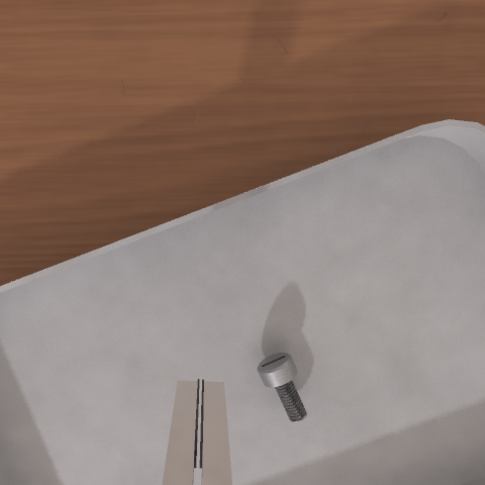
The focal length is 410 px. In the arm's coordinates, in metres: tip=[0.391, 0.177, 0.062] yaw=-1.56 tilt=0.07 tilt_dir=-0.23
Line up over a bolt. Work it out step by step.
Bolt: pixel (280, 378)
Spot straight below the gripper: (200, 353)
Gap right in the picture ~ 0.040 m
Gap up in the picture ~ -0.004 m
Picture right, in the arm's axes = (cos(yaw), sin(yaw)) = (cos(-1.56), sin(-1.56)) = (0.011, -1.000)
Picture up, in the arm's axes = (-sin(yaw), cos(yaw)) = (1.000, 0.011)
Move = gap right * picture right + gap up * picture up = 0.040 * (0.011, -1.000) + (-0.004) * (1.000, 0.011) = (-0.004, -0.040) m
New position = tip + move = (0.391, 0.177) + (-0.004, -0.040) = (0.387, 0.137) m
Distance to move = sqrt((-0.004)**2 + (-0.040)**2) = 0.040 m
Lined up before moving (within 0.02 m)? 0.040 >= 0.02, so no
